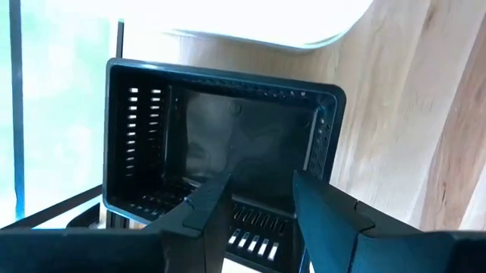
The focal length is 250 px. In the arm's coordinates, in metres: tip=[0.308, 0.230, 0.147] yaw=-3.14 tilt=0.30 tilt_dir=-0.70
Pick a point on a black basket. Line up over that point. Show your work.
Black basket: at (201, 122)
Going straight down, the gripper lands at: (289, 134)
Offset right in the picture ≈ -0.078 m
Offset up in the picture ≈ 0.016 m
Picture right, in the arm's axes = (cos(yaw), sin(yaw)) = (cos(-3.14), sin(-3.14)) = (-1.000, -0.002)
Picture up, in the arm's axes = (-sin(yaw), cos(yaw)) = (0.002, -1.000)
Move = offset right × picture right + offset up × picture up = -0.078 × (-1.000, -0.002) + 0.016 × (0.002, -1.000) = (0.078, -0.016) m
Target = tip + move = (0.308, 0.230) + (0.078, -0.016) = (0.386, 0.214) m
Length of the move = √(0.078² + (-0.016)²) = 0.080 m
Lined up to begin with (within 0.02 m)? 0.080 ≥ 0.02, so no
